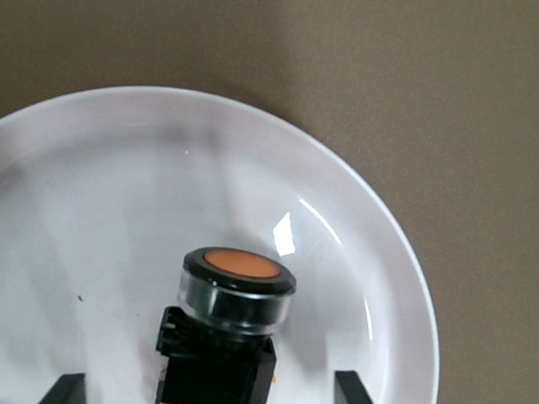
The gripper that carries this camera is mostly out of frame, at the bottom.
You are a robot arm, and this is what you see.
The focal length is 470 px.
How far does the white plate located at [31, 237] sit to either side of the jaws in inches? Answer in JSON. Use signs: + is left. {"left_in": 2.3}
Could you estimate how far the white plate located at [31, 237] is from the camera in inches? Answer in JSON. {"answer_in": 6.1}
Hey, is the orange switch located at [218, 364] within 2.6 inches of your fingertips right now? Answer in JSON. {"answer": true}
